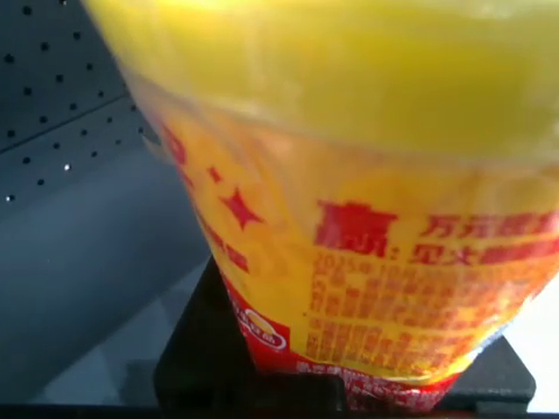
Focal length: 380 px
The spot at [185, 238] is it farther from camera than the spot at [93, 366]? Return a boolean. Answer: true
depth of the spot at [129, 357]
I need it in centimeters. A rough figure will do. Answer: 23
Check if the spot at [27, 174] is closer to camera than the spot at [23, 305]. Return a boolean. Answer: false
